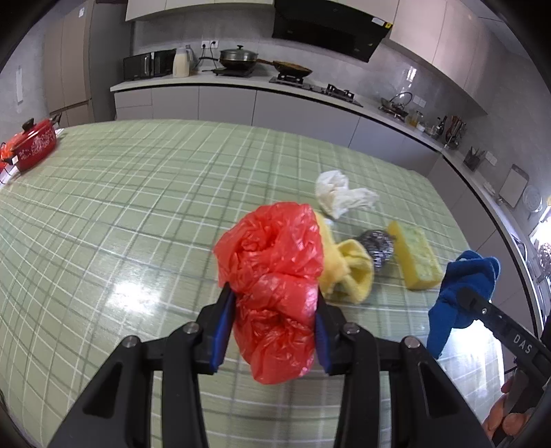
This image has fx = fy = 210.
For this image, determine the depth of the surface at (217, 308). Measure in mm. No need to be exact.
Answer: 85
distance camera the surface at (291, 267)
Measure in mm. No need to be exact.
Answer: 95
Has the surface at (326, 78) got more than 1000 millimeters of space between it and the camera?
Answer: Yes.
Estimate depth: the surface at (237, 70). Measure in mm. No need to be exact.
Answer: 1293
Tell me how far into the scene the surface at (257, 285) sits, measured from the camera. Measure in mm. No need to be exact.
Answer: 93
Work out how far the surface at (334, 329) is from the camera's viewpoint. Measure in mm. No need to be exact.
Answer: 72
